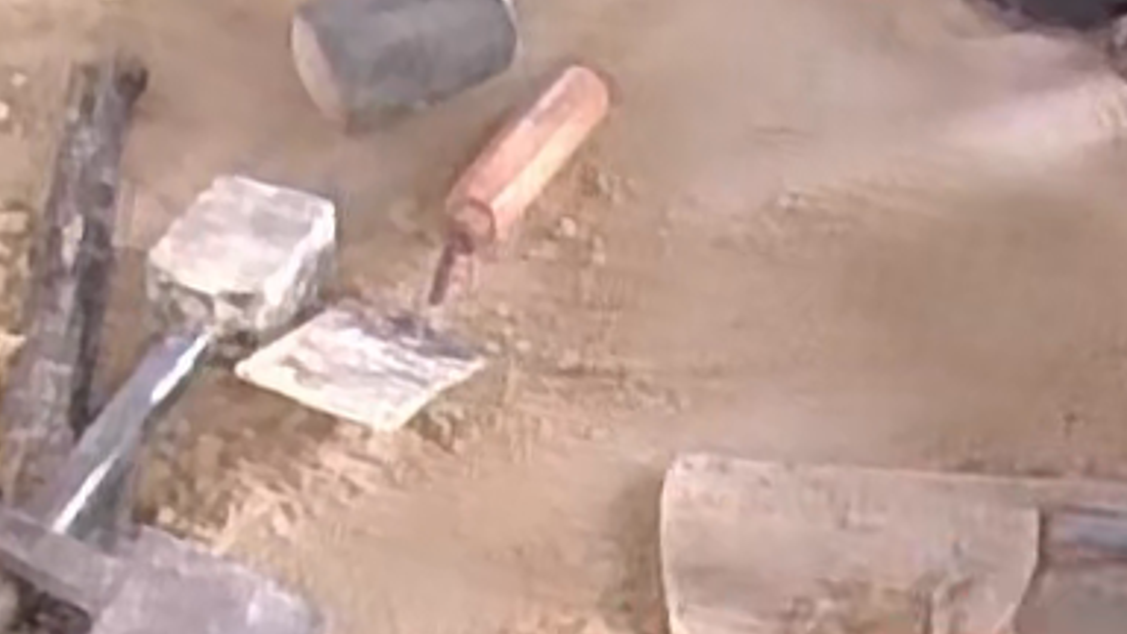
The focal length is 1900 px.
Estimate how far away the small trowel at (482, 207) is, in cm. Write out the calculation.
Edges: (263, 390), (606, 79)
Physical size ≈ 20.0 cm
Size in pixels = √((606 - 263)² + (390 - 79)²) = 463 px
Depth = focal length · physical size / size in pixels = 1900 · 20.0 / 463 = 82.1 cm
